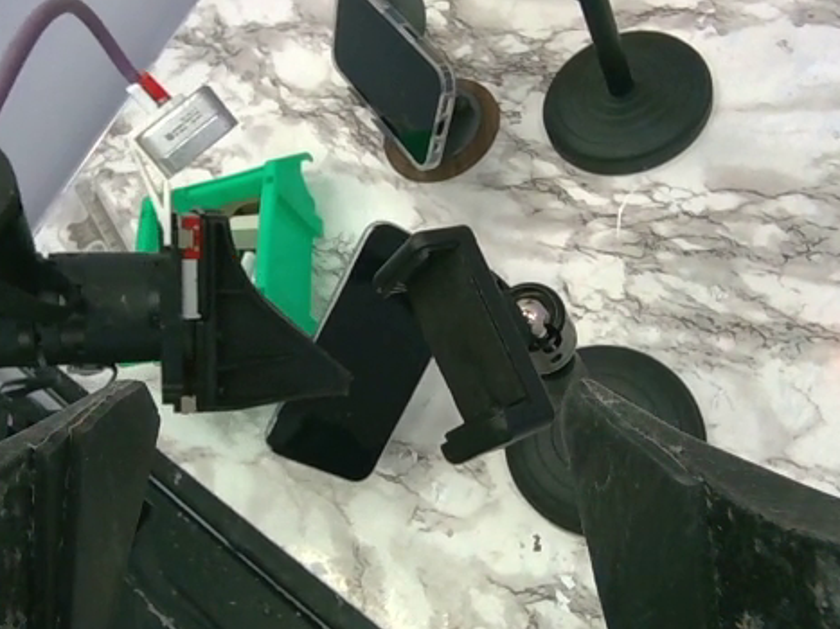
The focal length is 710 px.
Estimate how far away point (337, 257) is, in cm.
54.8
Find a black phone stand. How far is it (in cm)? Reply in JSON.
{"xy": [630, 99], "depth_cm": 47.3}
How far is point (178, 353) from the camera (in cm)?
33.6
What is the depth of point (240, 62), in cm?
69.4
